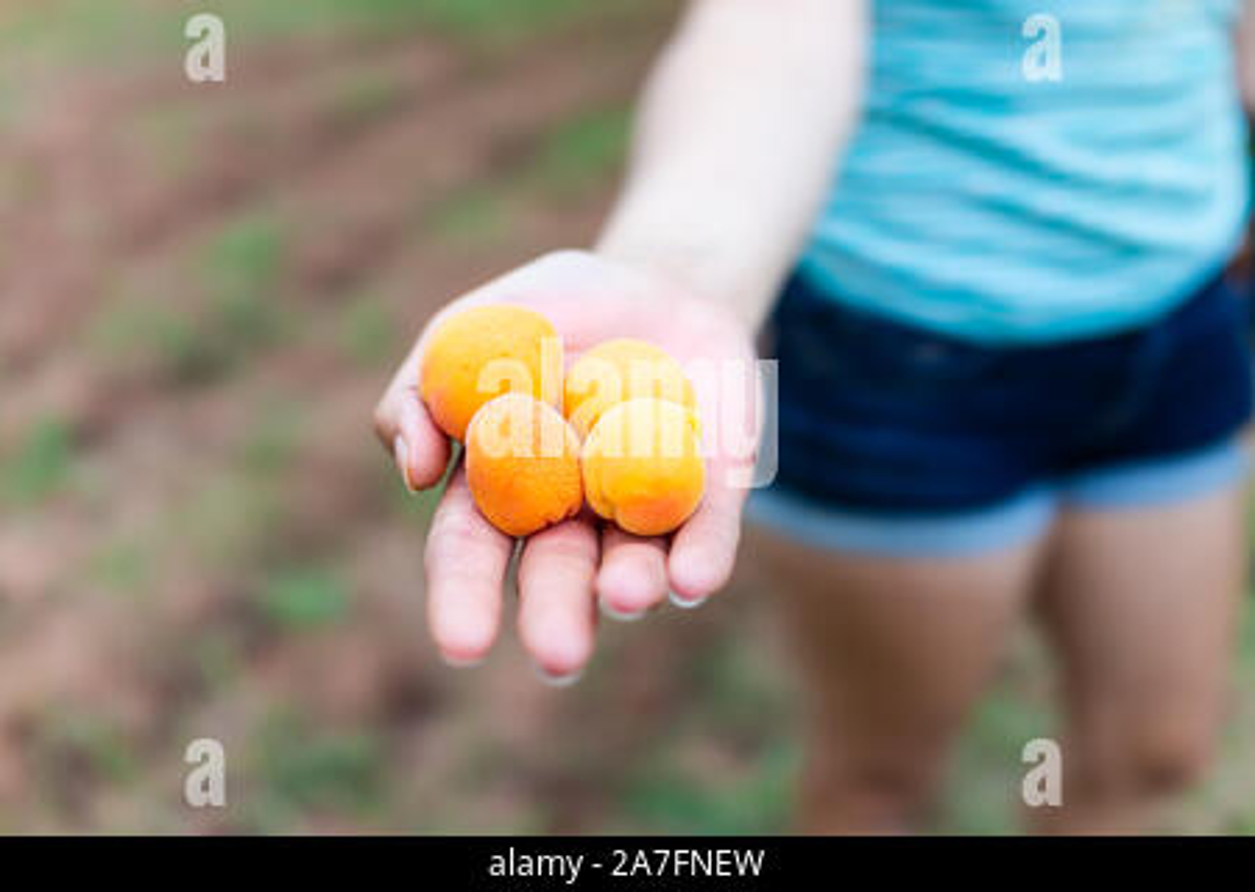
> What distance separates the pile of apricot at <564, 425> from the camera (metres)?
0.636
> How far is point <765, 104> from me, looking through this camera (metres)?
0.687
> Tell me the distance from the viewpoint to the apricot at <489, 363>. I need it in metres.
0.606
> How far is the apricot at <489, 363> located from the pile of apricot at <564, 425> (metres)?
0.041
> If you measured straight from point <1024, 383> to point <765, 104> with a ruler, what would you get (metres)?
0.164
